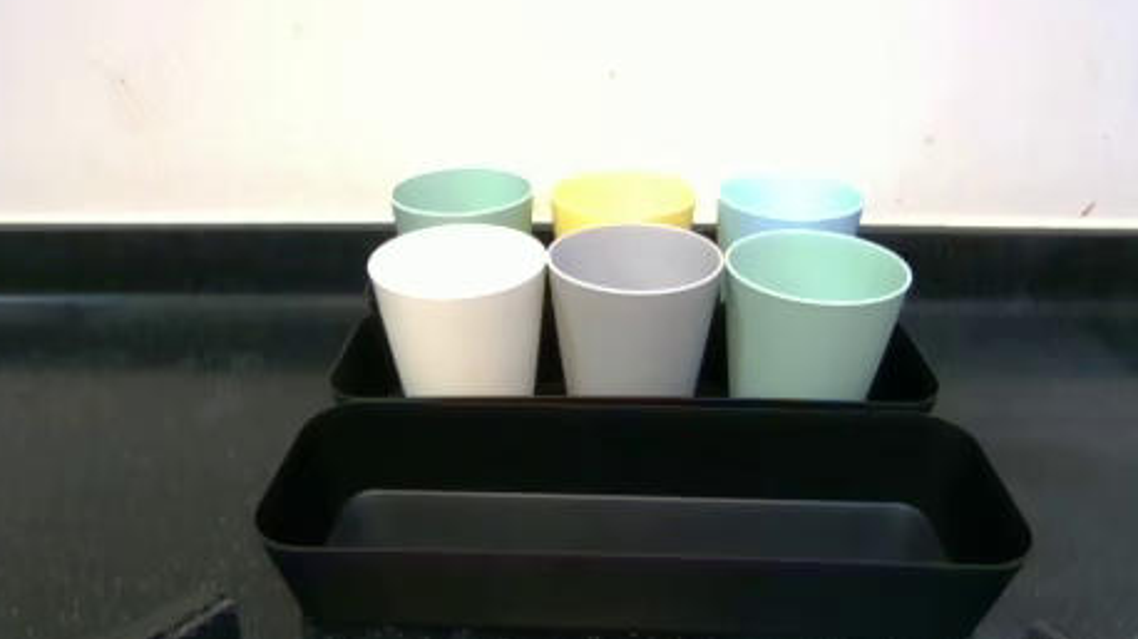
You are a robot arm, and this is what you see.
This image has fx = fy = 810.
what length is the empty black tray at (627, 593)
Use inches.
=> 10.7 inches
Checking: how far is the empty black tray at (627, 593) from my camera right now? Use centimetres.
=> 27.6 centimetres
